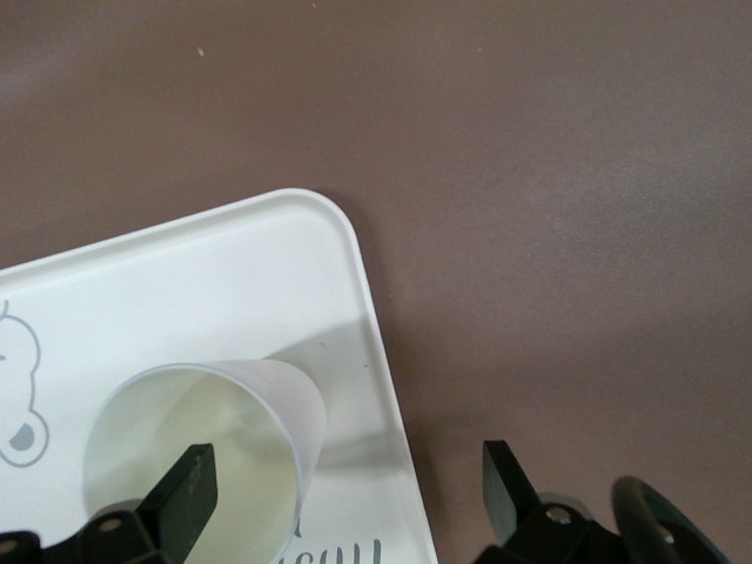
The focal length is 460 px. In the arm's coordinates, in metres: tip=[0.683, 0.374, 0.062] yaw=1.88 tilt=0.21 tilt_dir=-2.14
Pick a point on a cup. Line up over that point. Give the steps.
Cup: pixel (280, 408)
Going straight down, the gripper lands at: (372, 410)
Error right in the picture ~ -0.024 m
Error up in the picture ~ 0.015 m
Picture right, in the arm's axes = (cos(yaw), sin(yaw)) = (cos(1.88), sin(1.88)) = (-0.304, 0.953)
Picture up, in the arm's axes = (-sin(yaw), cos(yaw)) = (-0.953, -0.304)
Move = error right * picture right + error up * picture up = -0.024 * (-0.304, 0.953) + 0.015 * (-0.953, -0.304) = (-0.007, -0.027) m
Target = tip + move = (0.683, 0.374) + (-0.007, -0.027) = (0.676, 0.347) m
Distance to move = sqrt((-0.007)**2 + (-0.027)**2) = 0.028 m
Already lined up (within 0.02 m)? 0.028 >= 0.02, so no
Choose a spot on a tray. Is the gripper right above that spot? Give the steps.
Tray: pixel (256, 276)
Going straight down, the gripper lands at: (372, 410)
Error right in the picture ~ -0.058 m
Error up in the picture ~ 0.067 m
Picture right, in the arm's axes = (cos(yaw), sin(yaw)) = (cos(1.88), sin(1.88)) = (-0.304, 0.953)
Picture up, in the arm's axes = (-sin(yaw), cos(yaw)) = (-0.953, -0.304)
Move = error right * picture right + error up * picture up = -0.058 * (-0.304, 0.953) + 0.067 * (-0.953, -0.304) = (-0.046, -0.076) m
Target = tip + move = (0.683, 0.374) + (-0.046, -0.076) = (0.637, 0.298) m
Distance to move = sqrt((-0.046)**2 + (-0.076)**2) = 0.089 m
Lined up (within 0.02 m)? 0.089 >= 0.02, so no
